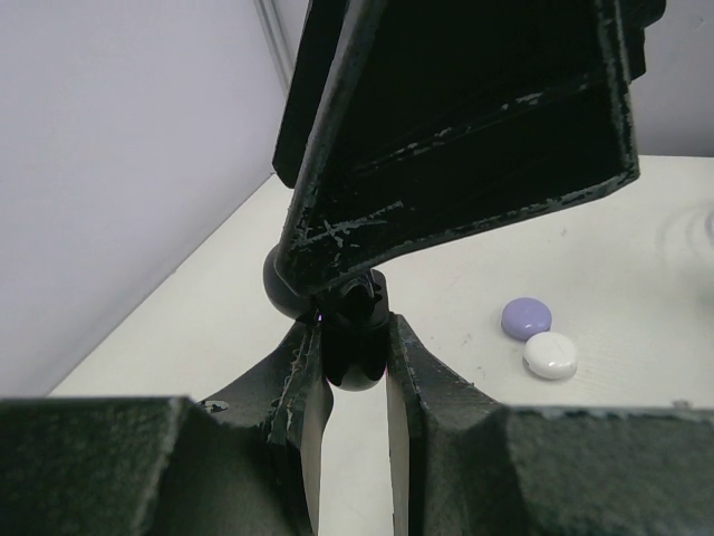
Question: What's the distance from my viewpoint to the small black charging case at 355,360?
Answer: 12.5 cm

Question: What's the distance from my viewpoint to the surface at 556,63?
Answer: 7.9 cm

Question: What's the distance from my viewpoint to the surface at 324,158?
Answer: 9.2 cm

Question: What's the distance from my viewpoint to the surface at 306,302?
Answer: 12.4 cm

